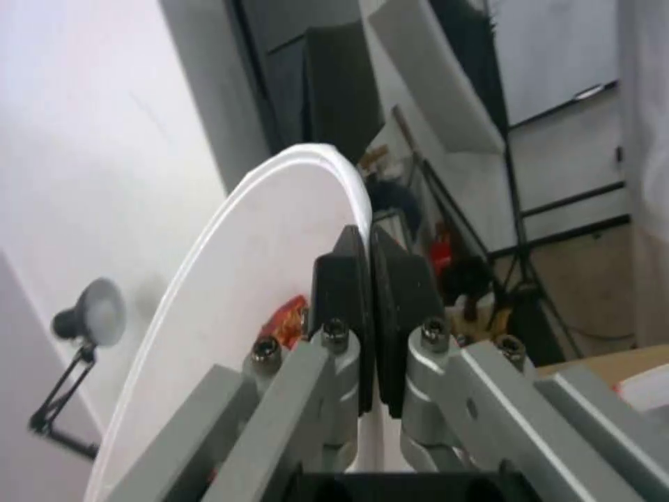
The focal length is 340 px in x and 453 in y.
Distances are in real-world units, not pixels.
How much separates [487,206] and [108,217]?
98.37 inches

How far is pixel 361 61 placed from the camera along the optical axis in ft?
4.153

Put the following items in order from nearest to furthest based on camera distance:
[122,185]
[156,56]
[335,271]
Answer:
1. [335,271]
2. [156,56]
3. [122,185]

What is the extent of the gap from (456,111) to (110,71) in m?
1.329

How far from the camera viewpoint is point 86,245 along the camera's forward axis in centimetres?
89.7

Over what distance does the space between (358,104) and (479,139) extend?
0.705 metres

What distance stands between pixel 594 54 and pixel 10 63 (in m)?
2.727

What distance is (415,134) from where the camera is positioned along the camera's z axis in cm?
260.1

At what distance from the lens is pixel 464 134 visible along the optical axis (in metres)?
1.619

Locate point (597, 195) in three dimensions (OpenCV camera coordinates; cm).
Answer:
(184.0, -28.4, 237.0)

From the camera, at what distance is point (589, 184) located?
7.809ft

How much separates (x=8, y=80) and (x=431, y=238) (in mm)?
2389

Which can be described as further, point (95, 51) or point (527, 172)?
point (527, 172)

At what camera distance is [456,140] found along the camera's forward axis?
173.6 cm

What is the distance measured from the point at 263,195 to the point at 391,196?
5.459 feet

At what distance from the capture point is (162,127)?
69.7 cm

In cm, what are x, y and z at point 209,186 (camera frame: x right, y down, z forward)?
(-26.9, -9.9, 71.2)

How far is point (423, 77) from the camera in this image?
1.557 meters

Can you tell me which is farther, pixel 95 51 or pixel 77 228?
pixel 77 228

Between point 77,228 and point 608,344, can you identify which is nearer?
point 77,228

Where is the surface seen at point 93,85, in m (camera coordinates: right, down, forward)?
(-0.523, -0.264, 0.718)

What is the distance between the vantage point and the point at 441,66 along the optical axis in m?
1.397

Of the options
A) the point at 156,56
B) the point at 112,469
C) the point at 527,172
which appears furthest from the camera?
the point at 527,172
